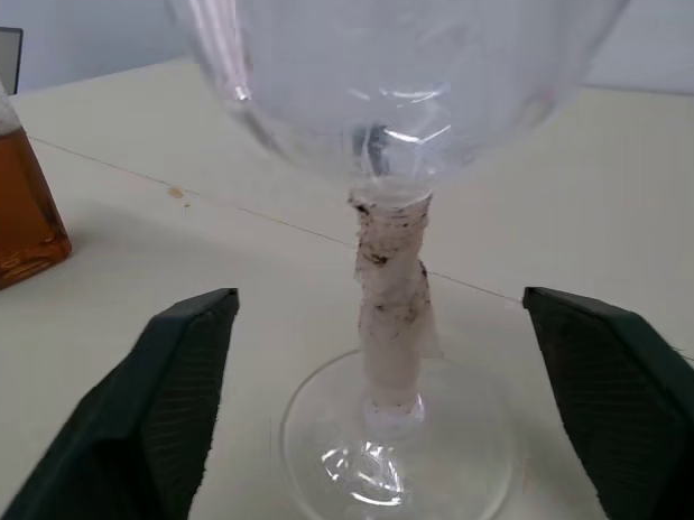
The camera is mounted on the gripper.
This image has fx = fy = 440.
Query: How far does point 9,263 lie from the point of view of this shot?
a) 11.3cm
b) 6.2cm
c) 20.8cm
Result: c)
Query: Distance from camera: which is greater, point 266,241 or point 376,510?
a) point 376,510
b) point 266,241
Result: b)
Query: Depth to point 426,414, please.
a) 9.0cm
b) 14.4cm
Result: b)
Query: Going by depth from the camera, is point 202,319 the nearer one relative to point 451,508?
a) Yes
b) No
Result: a)
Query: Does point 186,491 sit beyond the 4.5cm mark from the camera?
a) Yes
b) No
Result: a)
